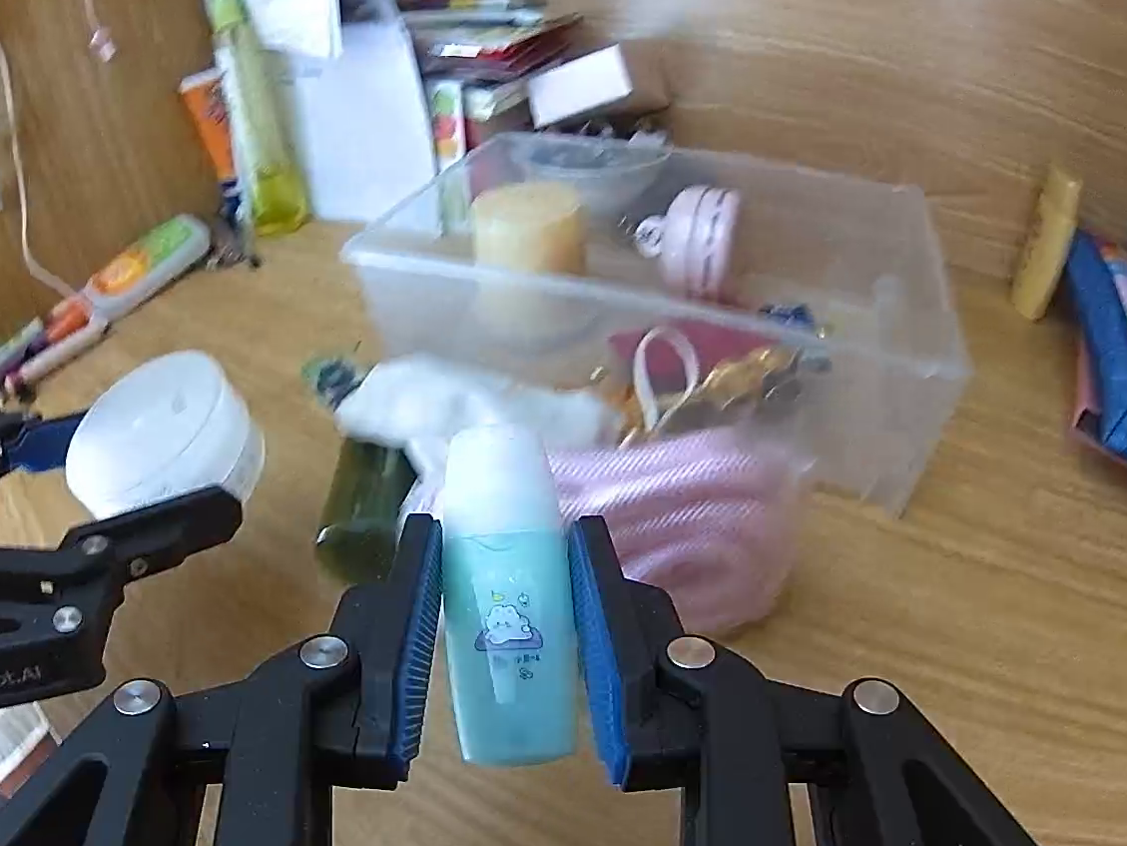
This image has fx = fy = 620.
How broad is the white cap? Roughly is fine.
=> 2cm
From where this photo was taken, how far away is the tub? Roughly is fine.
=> 16cm
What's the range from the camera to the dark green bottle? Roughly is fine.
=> 20cm
